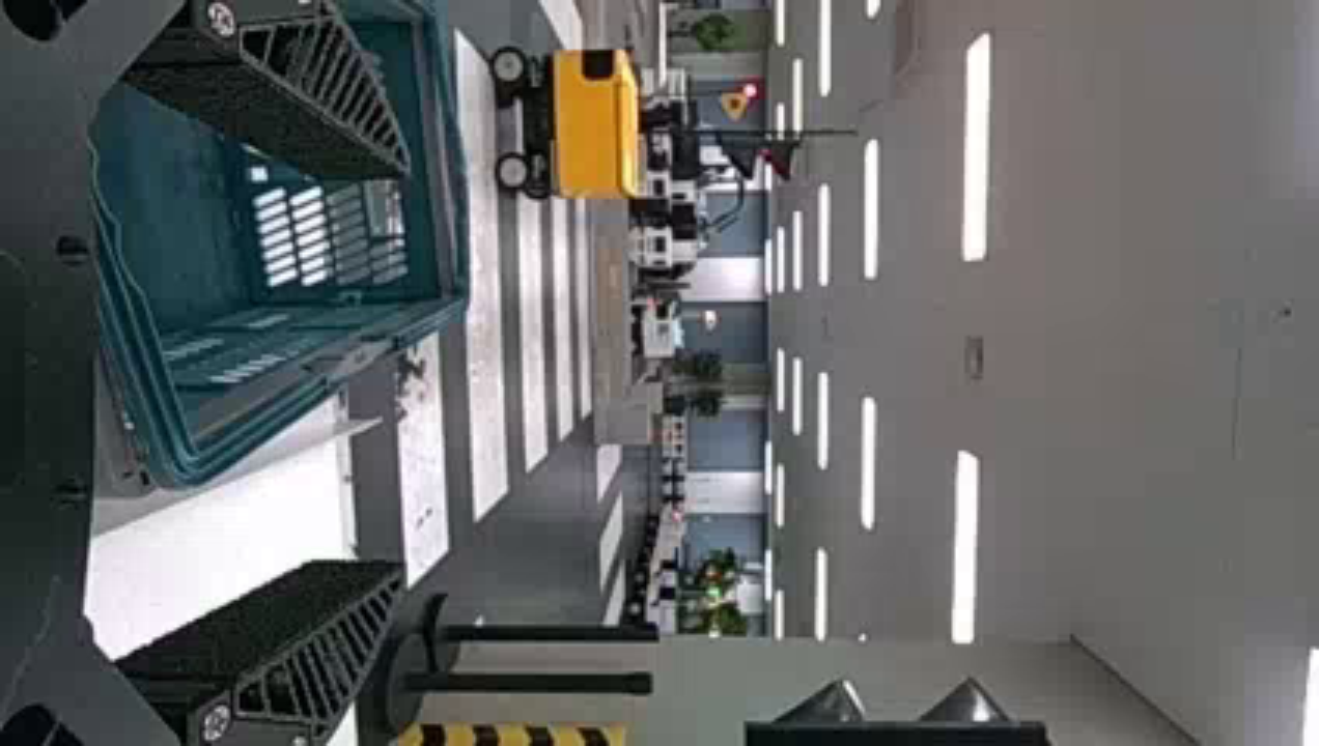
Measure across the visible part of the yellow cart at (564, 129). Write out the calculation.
Actual span ≈ 68.8 cm
Edges: (564, 54), (564, 194)
Span in the image = 194 − 54 = 140 px
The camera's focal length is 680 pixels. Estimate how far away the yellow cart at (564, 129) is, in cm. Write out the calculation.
Depth = focal length × actual span ÷ span in the image = 680 × 68.8 ÷ 140 = 334.2 cm
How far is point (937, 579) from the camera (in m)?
4.586
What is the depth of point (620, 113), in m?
3.477
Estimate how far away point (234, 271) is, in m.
0.458
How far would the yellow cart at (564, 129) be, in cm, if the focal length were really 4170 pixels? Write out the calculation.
Depth = focal length × actual span ÷ span in the image = 4170 × 68.8 ÷ 140 = 2049.3 cm
